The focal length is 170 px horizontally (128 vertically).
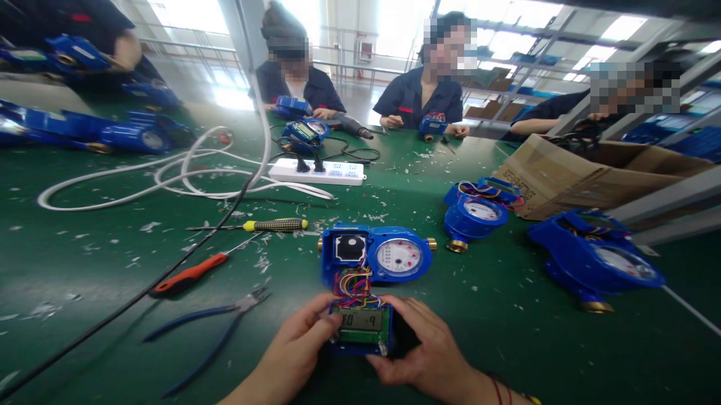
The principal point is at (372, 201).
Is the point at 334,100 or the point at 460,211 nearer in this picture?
the point at 460,211

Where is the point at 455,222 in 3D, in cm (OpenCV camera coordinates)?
(15.8, 5.3, 33.3)

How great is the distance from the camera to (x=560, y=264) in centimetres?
28.5

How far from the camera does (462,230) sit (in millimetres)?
336

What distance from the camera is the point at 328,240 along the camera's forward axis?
0.755 ft

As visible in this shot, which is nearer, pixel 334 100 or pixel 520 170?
pixel 520 170

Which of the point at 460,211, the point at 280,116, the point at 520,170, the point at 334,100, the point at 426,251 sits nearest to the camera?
the point at 426,251

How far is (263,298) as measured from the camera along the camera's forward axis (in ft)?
0.784

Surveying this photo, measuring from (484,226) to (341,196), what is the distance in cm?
30.8

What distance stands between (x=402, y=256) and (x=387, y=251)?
22 mm

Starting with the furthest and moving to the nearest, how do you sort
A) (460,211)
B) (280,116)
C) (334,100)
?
(334,100)
(280,116)
(460,211)

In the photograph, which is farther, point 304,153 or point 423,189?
point 304,153

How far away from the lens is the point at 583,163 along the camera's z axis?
320 millimetres

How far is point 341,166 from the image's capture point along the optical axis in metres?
0.491

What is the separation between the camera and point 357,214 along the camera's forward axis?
1.268ft

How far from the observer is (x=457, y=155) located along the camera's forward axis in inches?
28.12

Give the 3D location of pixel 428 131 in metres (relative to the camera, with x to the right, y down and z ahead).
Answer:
(0.238, -0.399, 0.746)

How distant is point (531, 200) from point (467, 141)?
2.149 feet

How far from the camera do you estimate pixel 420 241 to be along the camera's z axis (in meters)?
0.225

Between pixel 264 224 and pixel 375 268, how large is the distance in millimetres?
229

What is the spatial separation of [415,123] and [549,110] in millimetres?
636

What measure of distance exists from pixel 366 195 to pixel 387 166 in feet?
0.644

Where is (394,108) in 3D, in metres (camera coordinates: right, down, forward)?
(0.115, -0.667, 0.941)
